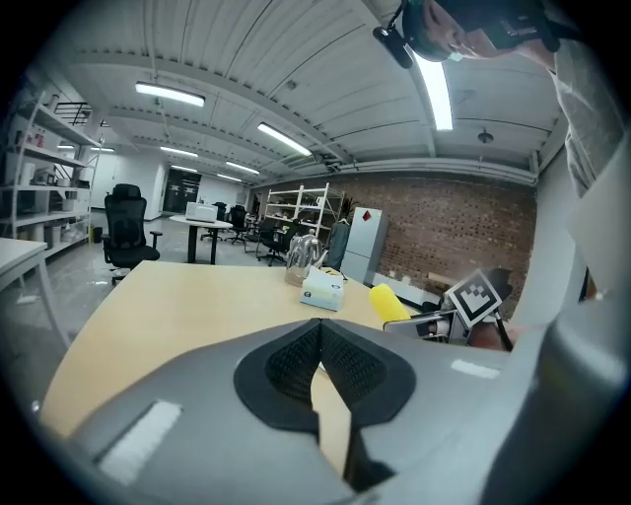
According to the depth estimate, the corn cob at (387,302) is 0.26 m from the camera.
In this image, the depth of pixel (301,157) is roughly 3.47 m.
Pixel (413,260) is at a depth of 2.41 m.
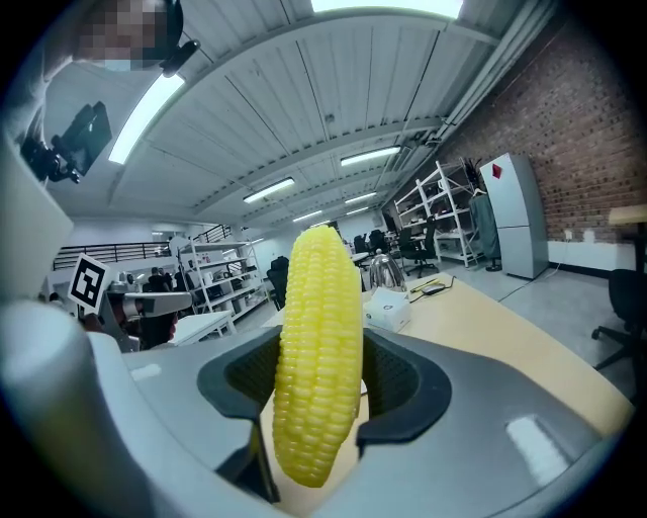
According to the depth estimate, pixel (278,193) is 3.91 m from the camera.
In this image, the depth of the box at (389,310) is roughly 0.41 m.
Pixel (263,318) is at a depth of 3.01 m.
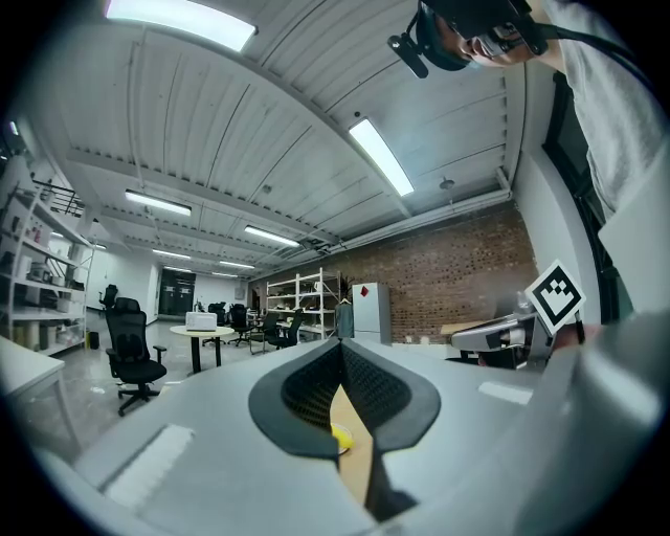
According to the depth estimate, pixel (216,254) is 4.44 m from the camera.
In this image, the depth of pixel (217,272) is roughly 4.55 m.
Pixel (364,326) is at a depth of 2.59 m.
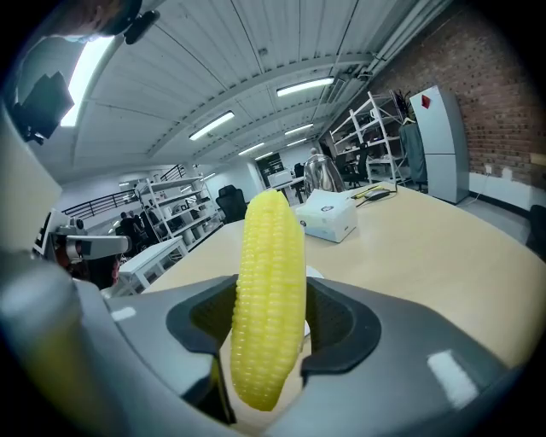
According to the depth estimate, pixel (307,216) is 0.32 m from the camera.
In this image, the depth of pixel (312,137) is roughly 4.77 m.
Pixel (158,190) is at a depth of 2.64 m.
